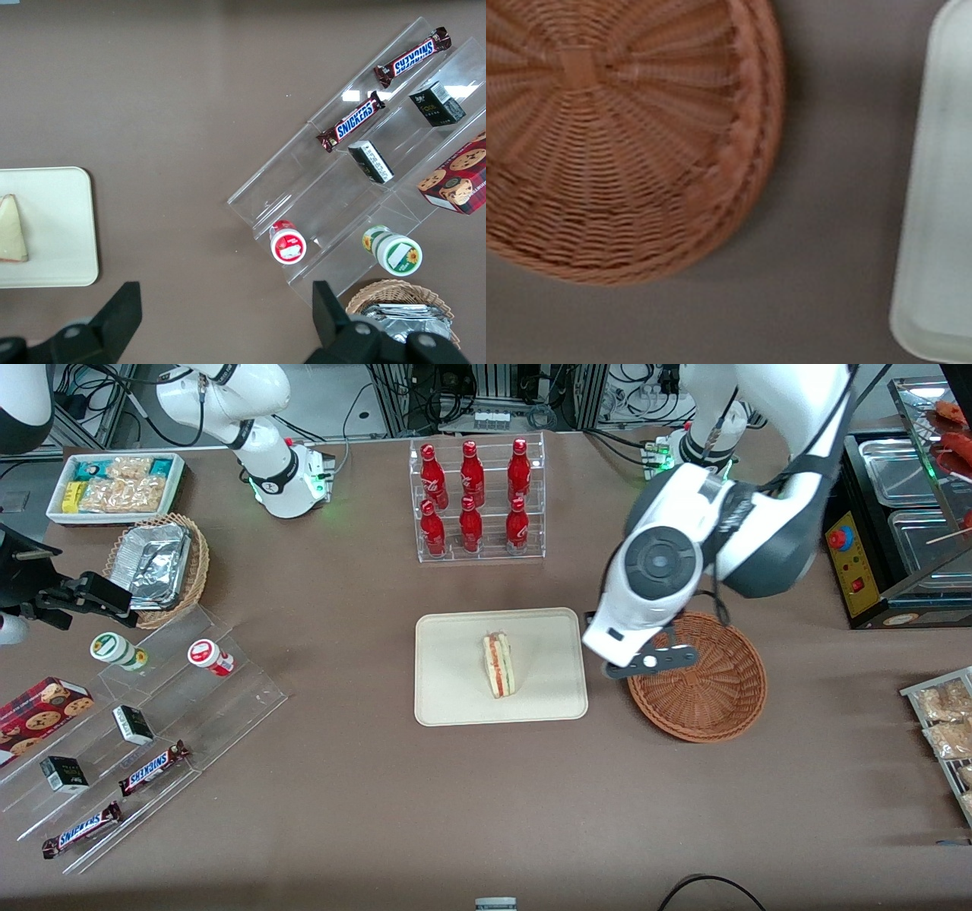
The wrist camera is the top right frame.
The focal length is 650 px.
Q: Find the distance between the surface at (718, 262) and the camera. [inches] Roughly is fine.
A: 20 inches
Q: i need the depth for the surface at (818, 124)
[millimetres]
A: 437 millimetres
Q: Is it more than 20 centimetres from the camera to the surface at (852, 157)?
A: yes
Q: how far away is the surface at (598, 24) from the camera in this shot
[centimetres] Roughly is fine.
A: 44 centimetres
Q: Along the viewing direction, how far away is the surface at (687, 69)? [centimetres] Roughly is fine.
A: 44 centimetres
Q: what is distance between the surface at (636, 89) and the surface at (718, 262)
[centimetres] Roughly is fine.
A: 14 centimetres
